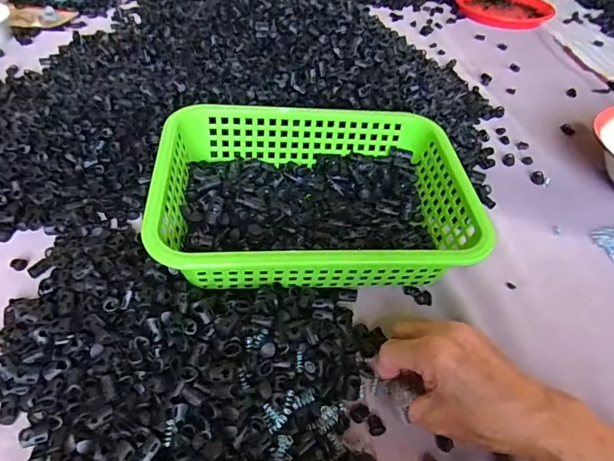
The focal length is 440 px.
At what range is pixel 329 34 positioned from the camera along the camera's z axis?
0.604m

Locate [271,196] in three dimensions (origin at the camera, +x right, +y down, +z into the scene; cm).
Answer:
(-3.7, -3.6, 46.6)

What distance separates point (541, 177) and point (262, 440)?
20.51 inches

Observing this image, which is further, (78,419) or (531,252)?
(531,252)

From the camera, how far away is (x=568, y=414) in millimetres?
277

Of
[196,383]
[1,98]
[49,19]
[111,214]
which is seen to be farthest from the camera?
[49,19]

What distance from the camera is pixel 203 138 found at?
1.622 feet

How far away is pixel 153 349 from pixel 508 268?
0.371m

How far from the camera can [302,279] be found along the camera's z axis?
1.300 feet

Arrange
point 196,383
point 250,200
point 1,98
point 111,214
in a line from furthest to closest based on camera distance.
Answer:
point 1,98
point 111,214
point 250,200
point 196,383

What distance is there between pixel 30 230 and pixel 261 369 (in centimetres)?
31.3

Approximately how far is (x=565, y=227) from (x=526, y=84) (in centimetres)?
44.6

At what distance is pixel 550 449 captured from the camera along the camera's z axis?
0.268 meters

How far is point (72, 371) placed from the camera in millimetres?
342

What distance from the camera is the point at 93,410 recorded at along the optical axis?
32.9cm

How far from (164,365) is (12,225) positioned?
10.81 inches

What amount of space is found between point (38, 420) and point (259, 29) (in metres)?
0.544

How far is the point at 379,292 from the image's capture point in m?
0.434

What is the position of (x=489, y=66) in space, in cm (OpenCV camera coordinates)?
(38.4, -34.6, 93.1)

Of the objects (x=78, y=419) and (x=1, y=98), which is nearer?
(x=78, y=419)

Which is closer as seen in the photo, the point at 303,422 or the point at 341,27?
the point at 303,422

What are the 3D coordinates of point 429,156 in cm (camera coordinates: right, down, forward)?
(13.8, -8.4, 49.9)

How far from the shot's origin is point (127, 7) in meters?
1.090
